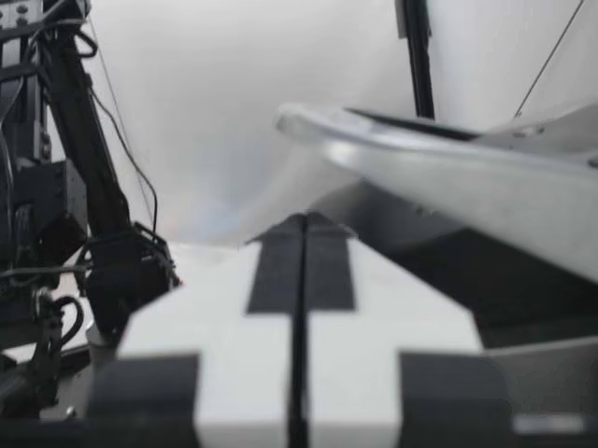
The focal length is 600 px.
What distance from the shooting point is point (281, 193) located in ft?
2.888

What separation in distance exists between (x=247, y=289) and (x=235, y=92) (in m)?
0.763

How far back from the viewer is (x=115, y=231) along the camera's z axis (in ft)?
1.764

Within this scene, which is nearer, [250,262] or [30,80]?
[250,262]

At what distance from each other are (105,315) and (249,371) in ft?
1.727

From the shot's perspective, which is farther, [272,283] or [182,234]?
[182,234]

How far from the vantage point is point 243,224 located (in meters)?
0.917

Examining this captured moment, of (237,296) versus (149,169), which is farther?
(149,169)

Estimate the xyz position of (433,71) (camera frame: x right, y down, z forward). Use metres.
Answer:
(0.167, -0.198, 0.728)

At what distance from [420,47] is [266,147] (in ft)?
0.835

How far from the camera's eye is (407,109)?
78.9 cm

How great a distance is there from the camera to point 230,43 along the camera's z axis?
78.2 centimetres

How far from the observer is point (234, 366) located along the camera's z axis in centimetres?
6.5

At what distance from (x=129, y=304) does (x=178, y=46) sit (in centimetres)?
39.5

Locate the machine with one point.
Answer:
[448,177]

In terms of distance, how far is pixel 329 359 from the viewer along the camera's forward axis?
0.217ft

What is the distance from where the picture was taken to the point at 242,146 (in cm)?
85.2

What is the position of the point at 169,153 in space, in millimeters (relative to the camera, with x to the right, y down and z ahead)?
(-186, -116, 876)
